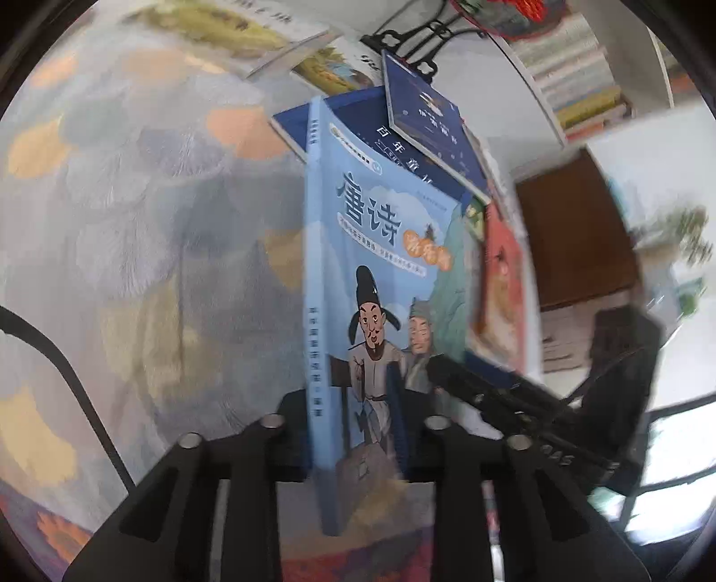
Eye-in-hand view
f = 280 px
The camera sees pixel (448, 298) at a depth of 20 cm.
Of pixel (411, 220) and pixel (525, 439), the more remote from the camera is pixel (411, 220).
Pixel (189, 312) is at a depth of 10 cm.
Seen from the camera, of pixel (180, 253) and pixel (291, 214) the further one is pixel (291, 214).
From the look of it, pixel (164, 300) is 10 cm from the camera.
